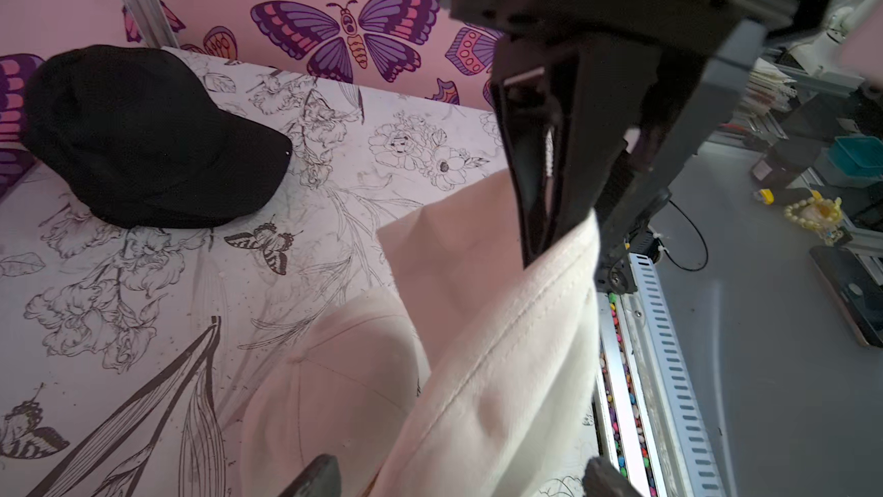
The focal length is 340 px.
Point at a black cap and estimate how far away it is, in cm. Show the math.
Location: (145, 136)
Endpoints: (94, 214), (195, 75)
Size in the image = √((195 - 94)² + (214 - 75)²) = 172 px
Physical size ≈ 18.6 cm
Depth = focal length × physical size / size in the image = 340 × 18.6 / 172 = 36.8 cm
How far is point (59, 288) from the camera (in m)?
0.36
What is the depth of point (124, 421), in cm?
31.1
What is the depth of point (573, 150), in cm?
9.5
